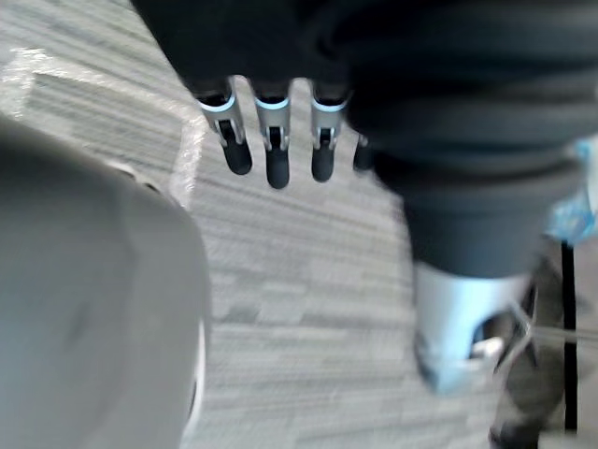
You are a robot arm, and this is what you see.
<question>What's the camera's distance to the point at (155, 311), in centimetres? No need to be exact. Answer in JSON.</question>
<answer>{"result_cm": 17}</answer>
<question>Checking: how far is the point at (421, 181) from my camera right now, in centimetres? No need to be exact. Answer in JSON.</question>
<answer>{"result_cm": 8}</answer>
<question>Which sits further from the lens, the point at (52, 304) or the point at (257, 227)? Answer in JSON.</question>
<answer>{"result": "point at (257, 227)"}</answer>
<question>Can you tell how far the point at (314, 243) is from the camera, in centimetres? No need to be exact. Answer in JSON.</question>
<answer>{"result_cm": 70}</answer>
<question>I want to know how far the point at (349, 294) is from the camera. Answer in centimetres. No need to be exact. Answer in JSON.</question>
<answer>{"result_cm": 74}</answer>
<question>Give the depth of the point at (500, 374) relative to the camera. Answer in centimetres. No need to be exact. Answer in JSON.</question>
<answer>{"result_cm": 104}</answer>
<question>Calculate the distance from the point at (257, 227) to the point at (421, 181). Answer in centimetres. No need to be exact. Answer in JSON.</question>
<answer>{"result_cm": 57}</answer>
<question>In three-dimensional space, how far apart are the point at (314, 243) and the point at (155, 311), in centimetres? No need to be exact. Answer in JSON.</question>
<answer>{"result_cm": 54}</answer>
